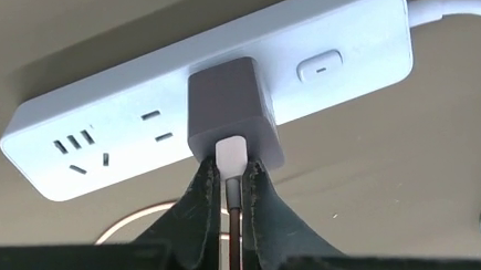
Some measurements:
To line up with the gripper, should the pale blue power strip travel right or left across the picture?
left
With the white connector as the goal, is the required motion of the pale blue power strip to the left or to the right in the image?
left
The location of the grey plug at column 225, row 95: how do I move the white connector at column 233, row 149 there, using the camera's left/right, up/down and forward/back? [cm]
0.3 to the left, 1.7 up, 1.4 forward
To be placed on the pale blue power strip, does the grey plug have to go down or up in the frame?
up
